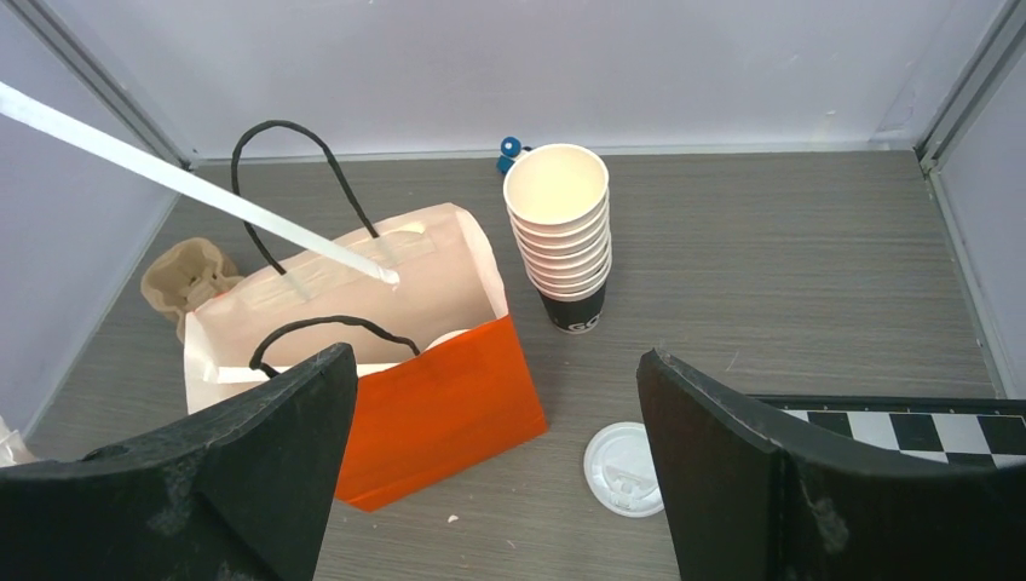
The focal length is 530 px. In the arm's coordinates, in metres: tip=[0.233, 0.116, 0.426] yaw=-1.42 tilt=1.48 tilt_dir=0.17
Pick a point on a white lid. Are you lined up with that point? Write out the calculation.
White lid: at (617, 454)
Spot straight below the gripper: (589, 563)
Offset right in the picture ≈ 0.037 m
Offset up in the picture ≈ 0.097 m
Picture right, in the arm's axes = (cos(yaw), sin(yaw)) = (cos(-1.42), sin(-1.42)) = (0.150, -0.989)
Picture up, in the arm's axes = (-sin(yaw), cos(yaw)) = (0.989, 0.150)
Move = offset right × picture right + offset up × picture up = 0.037 × (0.150, -0.989) + 0.097 × (0.989, 0.150) = (0.101, -0.022) m
Goal = tip + move = (0.233, 0.116) + (0.101, -0.022) = (0.334, 0.094) m
Distance to move = √(0.101² + (-0.022)²) = 0.103 m
Lined up (within 0.02 m)? 0.103 ≥ 0.02, so no
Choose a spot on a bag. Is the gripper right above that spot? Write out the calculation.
Bag: at (447, 400)
Spot straight below the gripper: (589, 563)
Offset right in the picture ≈ -0.087 m
Offset up in the picture ≈ 0.090 m
Picture right, in the arm's axes = (cos(yaw), sin(yaw)) = (cos(-1.42), sin(-1.42)) = (0.150, -0.989)
Picture up, in the arm's axes = (-sin(yaw), cos(yaw)) = (0.989, 0.150)
Move = offset right × picture right + offset up × picture up = -0.087 × (0.150, -0.989) + 0.090 × (0.989, 0.150) = (0.076, 0.100) m
Goal = tip + move = (0.233, 0.116) + (0.076, 0.100) = (0.309, 0.216) m
Distance to move = √(0.076² + 0.100²) = 0.126 m
Lined up (within 0.02 m)? 0.126 ≥ 0.02, so no
